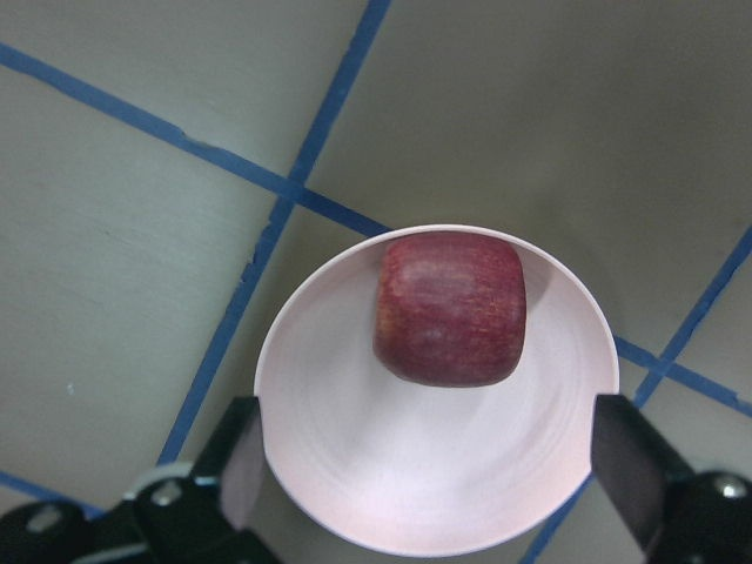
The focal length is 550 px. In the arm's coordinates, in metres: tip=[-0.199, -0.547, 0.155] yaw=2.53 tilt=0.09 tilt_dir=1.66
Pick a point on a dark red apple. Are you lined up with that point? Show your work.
Dark red apple: at (450, 302)
Where the gripper would land: (406, 322)
Gap right in the picture ≈ 0.019 m
Gap up in the picture ≈ 0.008 m
Picture right, in the arm's axes = (cos(yaw), sin(yaw)) = (cos(2.53), sin(2.53)) = (-0.819, 0.574)
Picture up, in the arm's axes = (-sin(yaw), cos(yaw)) = (-0.574, -0.819)
Move = gap right × picture right + gap up × picture up = 0.019 × (-0.819, 0.574) + 0.008 × (-0.574, -0.819) = (-0.020, 0.004) m
Target = tip + move = (-0.199, -0.547) + (-0.020, 0.004) = (-0.219, -0.543) m
Length of the move = √((-0.020)² + 0.004²) = 0.02040 m
Lined up (within 0.02 m)? 0.02040 ≥ 0.02, so no
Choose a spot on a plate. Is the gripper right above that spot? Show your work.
Plate: at (408, 469)
Where the gripper would land: (406, 322)
Gap right in the picture ≈ 0.004 m
Gap up in the picture ≈ -0.121 m
Picture right, in the arm's axes = (cos(yaw), sin(yaw)) = (cos(2.53), sin(2.53)) = (-0.819, 0.574)
Picture up, in the arm's axes = (-sin(yaw), cos(yaw)) = (-0.574, -0.819)
Move = gap right × picture right + gap up × picture up = 0.004 × (-0.819, 0.574) + (-0.121) × (-0.574, -0.819) = (0.066, 0.101) m
Target = tip + move = (-0.199, -0.547) + (0.066, 0.101) = (-0.133, -0.446) m
Length of the move = √(0.066² + 0.101²) = 0.121 m
Lined up (within 0.02 m)? 0.121 ≥ 0.02, so no
